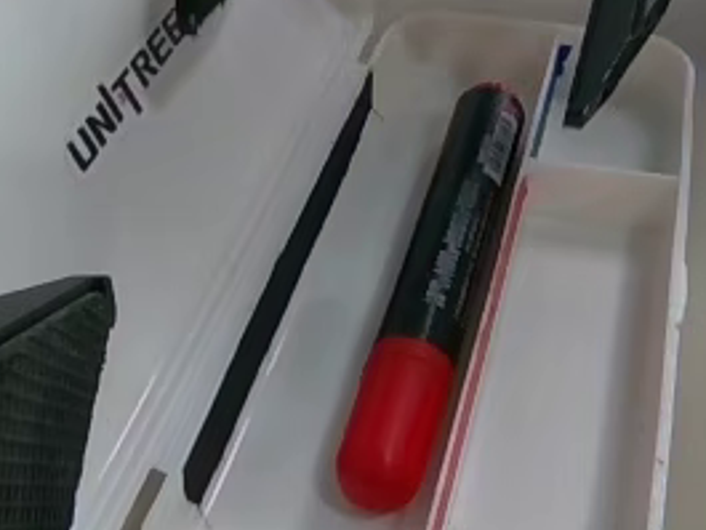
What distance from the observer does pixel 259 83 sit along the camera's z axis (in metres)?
0.26

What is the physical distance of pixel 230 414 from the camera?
0.22 metres

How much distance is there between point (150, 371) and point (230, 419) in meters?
0.02

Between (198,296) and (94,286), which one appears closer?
(94,286)

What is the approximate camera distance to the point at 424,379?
0.21 meters

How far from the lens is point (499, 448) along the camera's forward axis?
211 mm

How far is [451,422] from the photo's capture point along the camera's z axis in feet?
0.71

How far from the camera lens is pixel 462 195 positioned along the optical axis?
250 millimetres

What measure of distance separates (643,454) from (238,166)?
0.11m

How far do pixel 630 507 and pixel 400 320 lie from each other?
0.06 m

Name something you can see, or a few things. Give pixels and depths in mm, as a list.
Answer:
- red marker (440, 278): 232 mm

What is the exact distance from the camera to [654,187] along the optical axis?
25.0 cm

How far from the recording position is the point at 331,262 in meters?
0.25

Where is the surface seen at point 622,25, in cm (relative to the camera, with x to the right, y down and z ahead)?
(5.2, -4.6, 19.9)

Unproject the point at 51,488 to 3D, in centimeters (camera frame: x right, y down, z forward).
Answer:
(-2.4, 1.8, 8.5)

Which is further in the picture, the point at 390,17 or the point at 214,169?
the point at 390,17

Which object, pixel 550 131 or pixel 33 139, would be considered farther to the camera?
pixel 550 131

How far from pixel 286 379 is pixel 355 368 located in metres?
0.01
